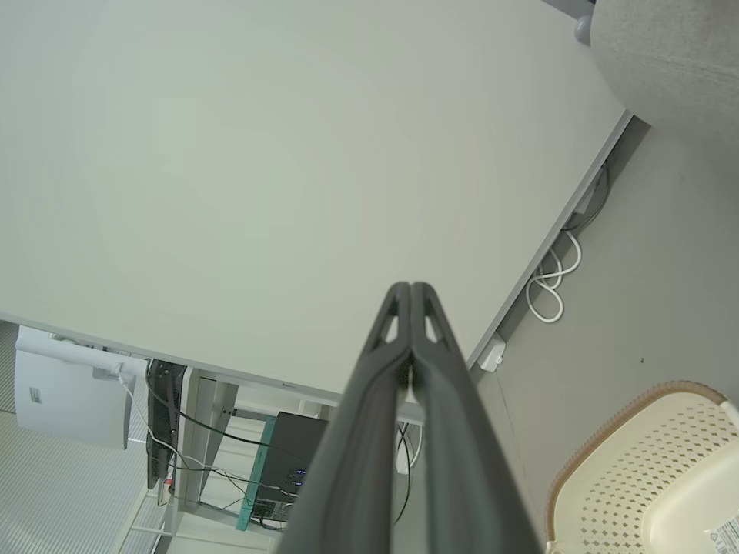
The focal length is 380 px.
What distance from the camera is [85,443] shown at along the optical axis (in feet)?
5.122

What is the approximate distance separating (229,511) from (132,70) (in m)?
1.705

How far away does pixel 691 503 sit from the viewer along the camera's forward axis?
40.3cm

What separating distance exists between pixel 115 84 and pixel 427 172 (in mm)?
534

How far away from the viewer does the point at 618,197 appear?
67.9 centimetres

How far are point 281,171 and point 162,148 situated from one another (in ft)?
0.667

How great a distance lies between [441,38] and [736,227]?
0.515m

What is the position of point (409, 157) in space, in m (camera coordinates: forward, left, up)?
(0.683, -0.074, 0.219)

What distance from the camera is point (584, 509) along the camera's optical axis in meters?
0.452

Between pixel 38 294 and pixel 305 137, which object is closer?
pixel 305 137

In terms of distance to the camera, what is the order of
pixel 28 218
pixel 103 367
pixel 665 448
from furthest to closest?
pixel 103 367 > pixel 28 218 > pixel 665 448

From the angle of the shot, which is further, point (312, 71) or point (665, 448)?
point (312, 71)

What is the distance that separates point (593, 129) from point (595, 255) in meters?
0.241

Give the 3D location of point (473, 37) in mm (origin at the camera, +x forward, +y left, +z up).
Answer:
(576, -164, 384)

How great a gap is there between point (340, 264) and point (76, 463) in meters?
1.725

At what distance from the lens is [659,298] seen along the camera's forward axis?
53.6cm

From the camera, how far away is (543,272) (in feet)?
2.798

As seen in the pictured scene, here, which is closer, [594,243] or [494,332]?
[594,243]

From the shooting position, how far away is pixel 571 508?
449 mm

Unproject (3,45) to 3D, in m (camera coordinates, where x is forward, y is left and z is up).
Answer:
(0.609, 0.573, 0.363)

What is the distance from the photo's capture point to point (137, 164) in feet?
2.327

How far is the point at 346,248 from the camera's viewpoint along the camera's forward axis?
0.789 meters

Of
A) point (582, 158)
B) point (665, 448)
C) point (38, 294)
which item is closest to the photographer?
point (665, 448)
